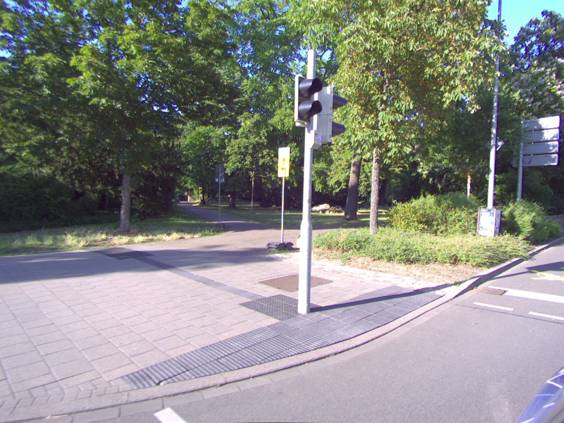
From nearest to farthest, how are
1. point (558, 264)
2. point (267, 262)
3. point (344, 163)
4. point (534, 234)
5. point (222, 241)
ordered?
point (267, 262), point (558, 264), point (222, 241), point (534, 234), point (344, 163)

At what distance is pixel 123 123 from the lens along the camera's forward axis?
41.6ft

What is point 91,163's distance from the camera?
2104cm

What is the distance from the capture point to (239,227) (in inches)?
634

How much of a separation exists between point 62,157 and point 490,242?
754 inches

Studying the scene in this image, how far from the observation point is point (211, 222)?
1816 cm

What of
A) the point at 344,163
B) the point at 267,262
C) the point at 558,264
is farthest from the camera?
the point at 344,163

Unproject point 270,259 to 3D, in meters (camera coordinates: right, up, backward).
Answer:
(-0.28, -1.14, -8.71)

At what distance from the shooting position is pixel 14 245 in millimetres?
9661

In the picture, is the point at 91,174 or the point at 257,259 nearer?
the point at 257,259

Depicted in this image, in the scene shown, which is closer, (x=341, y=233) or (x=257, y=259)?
(x=257, y=259)

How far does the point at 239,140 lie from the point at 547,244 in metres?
23.7

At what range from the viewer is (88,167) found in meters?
18.2

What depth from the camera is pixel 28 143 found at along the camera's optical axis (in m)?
11.6

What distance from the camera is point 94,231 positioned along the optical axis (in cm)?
1321

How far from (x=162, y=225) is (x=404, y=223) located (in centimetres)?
1075

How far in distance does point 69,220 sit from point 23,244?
225 inches

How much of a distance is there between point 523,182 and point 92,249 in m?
22.4

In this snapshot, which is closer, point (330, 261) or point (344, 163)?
point (330, 261)

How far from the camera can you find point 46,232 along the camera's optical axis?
12.0 m

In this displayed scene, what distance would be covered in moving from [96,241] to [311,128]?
31.0 feet

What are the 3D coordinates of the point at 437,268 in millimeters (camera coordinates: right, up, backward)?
(3330, -1172, -7562)

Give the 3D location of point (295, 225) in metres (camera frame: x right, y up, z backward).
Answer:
(0.71, -0.69, -17.86)
